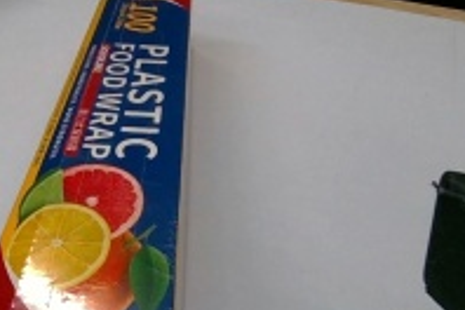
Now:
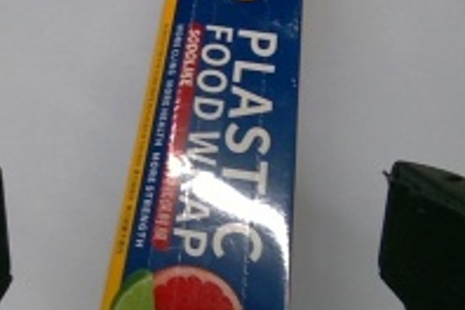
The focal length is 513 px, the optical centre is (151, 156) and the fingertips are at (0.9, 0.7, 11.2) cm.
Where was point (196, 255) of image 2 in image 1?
[101, 157]
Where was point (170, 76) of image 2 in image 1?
[85, 69]
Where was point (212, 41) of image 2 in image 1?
[119, 50]
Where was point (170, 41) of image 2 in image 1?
[86, 53]
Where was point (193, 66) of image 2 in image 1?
[103, 62]
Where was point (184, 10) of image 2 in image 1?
[98, 38]
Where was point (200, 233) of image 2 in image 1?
[105, 145]
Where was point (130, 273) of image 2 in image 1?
[44, 172]
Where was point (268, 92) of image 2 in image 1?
[162, 72]
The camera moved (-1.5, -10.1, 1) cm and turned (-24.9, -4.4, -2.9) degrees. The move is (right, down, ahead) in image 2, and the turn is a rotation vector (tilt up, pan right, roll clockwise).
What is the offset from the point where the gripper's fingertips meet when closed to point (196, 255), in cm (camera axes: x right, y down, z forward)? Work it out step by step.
Same point in image 1: (101, 157)
Lens distortion: small
Corrected for the turn = (101, 157) rotated by (24.9, 4.4, 2.9) degrees = (144, -82)
Parallax in y = -82 - 255 = -337 px
Pixels from centre = -82 - 156 = -238 px
Depth = (focal length * move down - pixels from centre * move ahead) / parallax = (513 * (-10.1) - (-238) * 1) / (-337) = (-5181.3 - (-238)) / (-337) = -4943.3 / (-337) = 14.7 cm
Right of the camera = (x - centre x) * depth / focal length = (196 - 151) * 14.7 / 513 = 1.3 cm
Down from the camera = (y - centre y) * depth / focal length = (255 - 156) * 14.7 / 513 = 2.8 cm
Offset = (right, down, depth) - fingertips = (1.3, 2.8, 14.7) - (0.9, 0.7, 11.2) = (0.4, 2.1, 3.5) cm
Between the fingers? no
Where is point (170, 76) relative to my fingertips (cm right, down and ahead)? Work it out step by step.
Same point in image 1: (85, 69)
Lens distortion: small
Corrected for the turn = (85, 69) rotated by (24.9, 4.4, 2.9) degrees = (128, -198)
Parallax in y = -198 - 76 = -274 px
Pixels from centre = -198 - 156 = -354 px
Depth = (focal length * move down - pixels from centre * move ahead) / parallax = (513 * (-10.1) - (-354) * 1) / (-274) = (-5181.3 - (-354)) / (-274) = -4827.3 / (-274) = 17.6 cm
Right of the camera = (x - centre x) * depth / focal length = (170 - 151) * 17.6 / 513 = 0.7 cm
Down from the camera = (y - centre y) * depth / focal length = (76 - 156) * 17.6 / 513 = -2.7 cm
Offset = (right, down, depth) - fingertips = (0.7, -2.7, 17.6) - (0.9, 0.7, 11.2) = (-0.2, -3.4, 6.4) cm
Between the fingers? no
